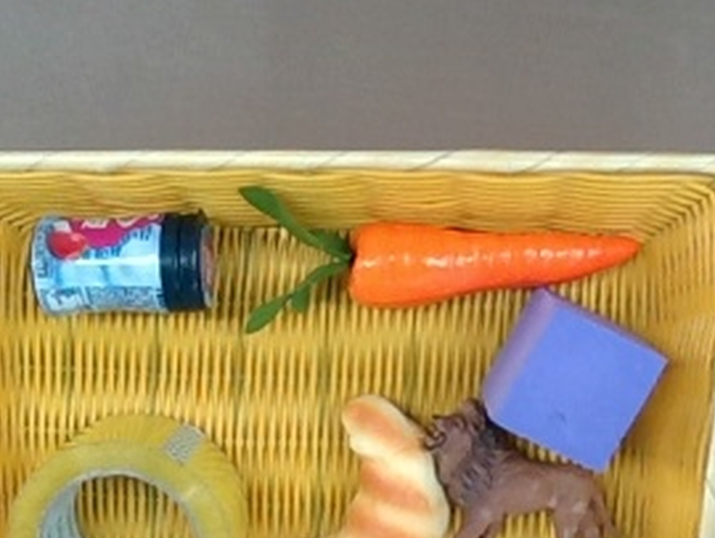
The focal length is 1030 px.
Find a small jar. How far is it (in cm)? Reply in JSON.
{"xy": [104, 261], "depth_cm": 47.1}
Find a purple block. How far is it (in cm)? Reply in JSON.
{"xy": [570, 380], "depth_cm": 46.8}
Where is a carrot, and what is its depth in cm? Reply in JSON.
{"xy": [398, 266], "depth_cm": 48.6}
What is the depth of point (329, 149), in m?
0.514
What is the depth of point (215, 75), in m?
0.509
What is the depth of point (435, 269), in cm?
48.9
